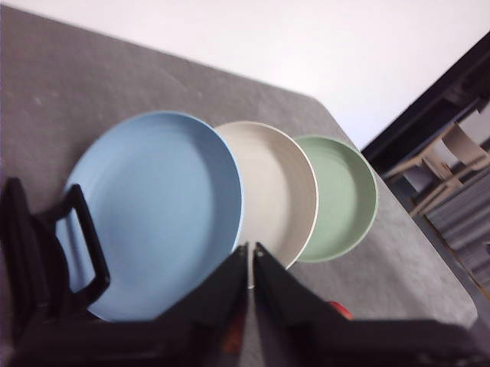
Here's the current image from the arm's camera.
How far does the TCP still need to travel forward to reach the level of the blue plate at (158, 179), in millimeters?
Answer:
Roughly 226 mm ahead of the tips.
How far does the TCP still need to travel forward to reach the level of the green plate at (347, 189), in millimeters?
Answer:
Roughly 375 mm ahead of the tips.
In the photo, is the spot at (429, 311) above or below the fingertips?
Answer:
In the photo, the spot at (429, 311) is below the fingertips.
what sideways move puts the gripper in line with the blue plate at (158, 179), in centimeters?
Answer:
Best guess: 9.6 cm to the left.
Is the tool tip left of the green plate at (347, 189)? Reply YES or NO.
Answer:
YES
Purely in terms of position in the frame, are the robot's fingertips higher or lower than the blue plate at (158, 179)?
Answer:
The robot's fingertips are lower in the frame.
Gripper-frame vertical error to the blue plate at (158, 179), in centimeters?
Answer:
The up/down offset of the blue plate at (158, 179) from the tool axis, in the gripper's own frame, is 5.0 cm down.
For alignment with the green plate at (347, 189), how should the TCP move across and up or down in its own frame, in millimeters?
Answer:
Move the gripper 147 mm to the right and 120 mm down.
